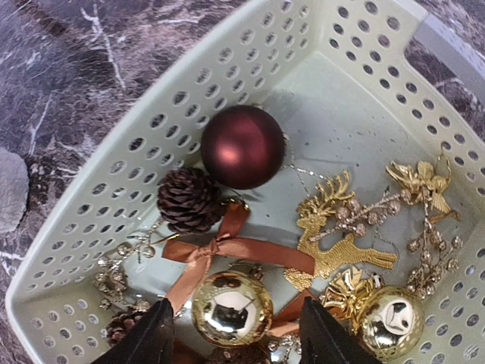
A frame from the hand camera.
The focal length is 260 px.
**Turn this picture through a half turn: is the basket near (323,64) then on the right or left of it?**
left

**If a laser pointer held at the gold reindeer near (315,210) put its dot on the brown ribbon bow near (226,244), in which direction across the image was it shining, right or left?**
left

